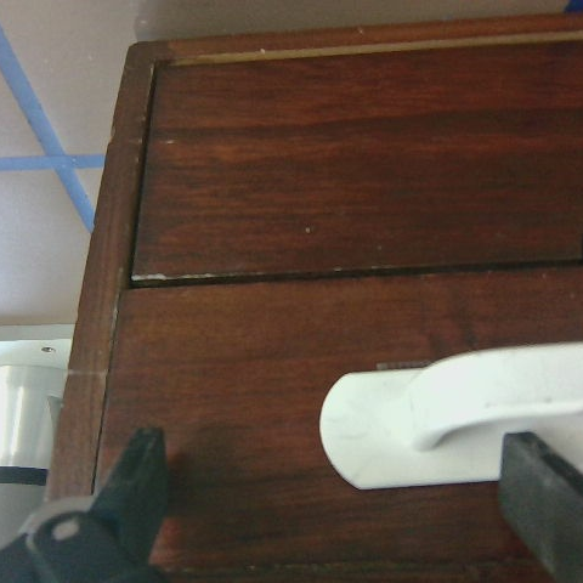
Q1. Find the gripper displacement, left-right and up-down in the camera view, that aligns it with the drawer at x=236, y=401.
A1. For a straight-on approach to the drawer at x=236, y=401, shift the end effector 2.7 cm left and 0.9 cm up.

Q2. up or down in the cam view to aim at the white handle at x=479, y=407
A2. In this camera frame, the fingers aim at the white handle at x=479, y=407 once they move up.

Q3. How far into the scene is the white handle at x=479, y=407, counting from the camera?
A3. The range from the camera to the white handle at x=479, y=407 is 12.9 cm.

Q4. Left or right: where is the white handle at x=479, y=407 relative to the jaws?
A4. The lateral correction needed for the white handle at x=479, y=407 is to the right.

